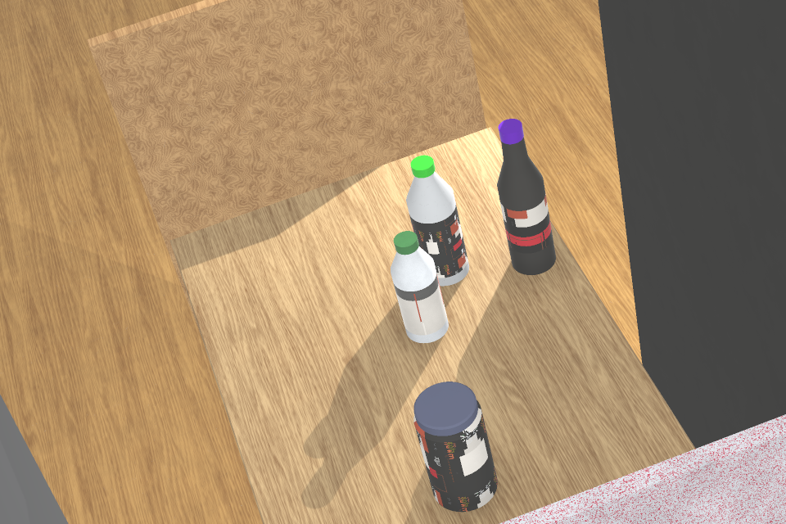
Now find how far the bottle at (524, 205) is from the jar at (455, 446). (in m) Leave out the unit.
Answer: 0.40
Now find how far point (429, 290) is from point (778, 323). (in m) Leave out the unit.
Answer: 0.45
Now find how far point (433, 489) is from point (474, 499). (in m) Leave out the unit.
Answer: 0.05
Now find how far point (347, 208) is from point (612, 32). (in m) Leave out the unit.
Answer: 0.46
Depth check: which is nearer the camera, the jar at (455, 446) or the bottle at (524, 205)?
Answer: jar
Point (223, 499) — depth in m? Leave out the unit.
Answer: 3.17
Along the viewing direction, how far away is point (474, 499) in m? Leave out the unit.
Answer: 1.83
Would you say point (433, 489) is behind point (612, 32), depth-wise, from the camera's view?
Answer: No
